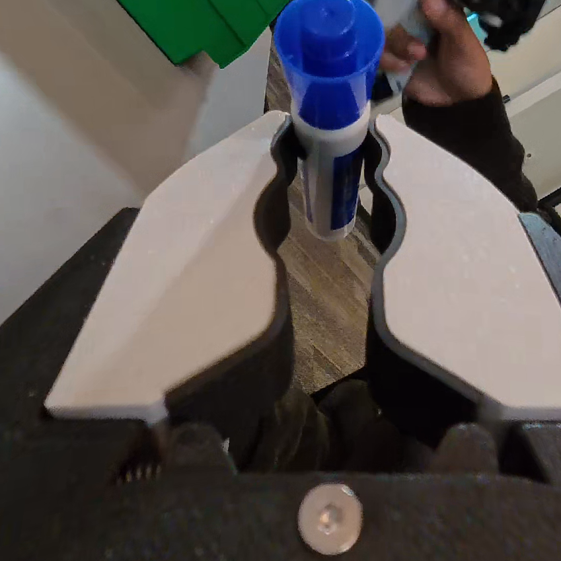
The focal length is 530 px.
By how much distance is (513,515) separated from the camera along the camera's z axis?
55mm

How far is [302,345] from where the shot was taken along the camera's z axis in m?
1.957

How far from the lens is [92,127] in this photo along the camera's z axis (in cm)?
25.3

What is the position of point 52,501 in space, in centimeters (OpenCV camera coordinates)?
(-2.2, 2.1, 6.5)

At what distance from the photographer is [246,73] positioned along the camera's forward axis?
490 millimetres

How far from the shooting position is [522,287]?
7.8 cm

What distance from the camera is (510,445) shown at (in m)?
0.067

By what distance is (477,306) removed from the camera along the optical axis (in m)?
0.076

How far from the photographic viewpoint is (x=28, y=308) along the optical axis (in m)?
0.083

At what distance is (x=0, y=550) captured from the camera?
62 mm
